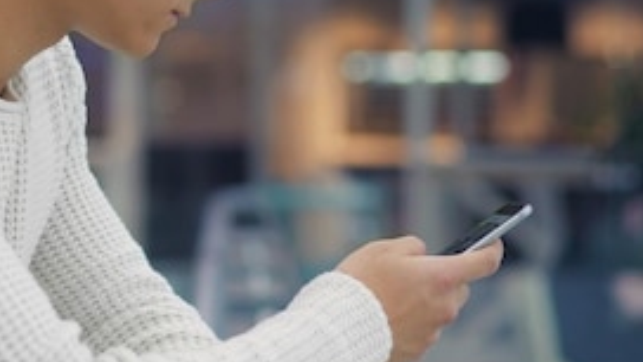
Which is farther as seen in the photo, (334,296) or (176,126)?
(176,126)

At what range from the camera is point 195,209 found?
609cm

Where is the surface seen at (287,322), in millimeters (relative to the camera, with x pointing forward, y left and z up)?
(1105, 17, -68)

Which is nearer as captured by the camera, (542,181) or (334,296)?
(334,296)

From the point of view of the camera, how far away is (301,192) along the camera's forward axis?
6.00 meters

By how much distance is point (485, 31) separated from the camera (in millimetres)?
6005

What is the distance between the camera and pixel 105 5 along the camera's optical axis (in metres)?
1.15

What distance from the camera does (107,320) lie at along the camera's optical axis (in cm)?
128

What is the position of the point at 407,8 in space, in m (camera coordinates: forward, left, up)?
(5.97, -0.22, 0.45)

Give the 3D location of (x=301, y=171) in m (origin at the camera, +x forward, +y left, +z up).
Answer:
(6.01, 0.05, 0.02)

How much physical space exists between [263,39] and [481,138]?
621mm

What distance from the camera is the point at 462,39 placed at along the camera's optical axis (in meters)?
5.99

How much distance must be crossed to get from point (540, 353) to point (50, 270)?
484cm

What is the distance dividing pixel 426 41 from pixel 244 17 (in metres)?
0.48

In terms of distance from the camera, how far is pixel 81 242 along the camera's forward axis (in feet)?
4.25

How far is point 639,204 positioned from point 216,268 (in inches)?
44.1

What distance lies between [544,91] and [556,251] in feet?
1.39

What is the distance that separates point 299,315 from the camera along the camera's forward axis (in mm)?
1109

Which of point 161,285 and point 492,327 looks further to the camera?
point 492,327

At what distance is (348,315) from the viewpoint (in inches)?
44.1

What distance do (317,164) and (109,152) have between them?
21.6 inches
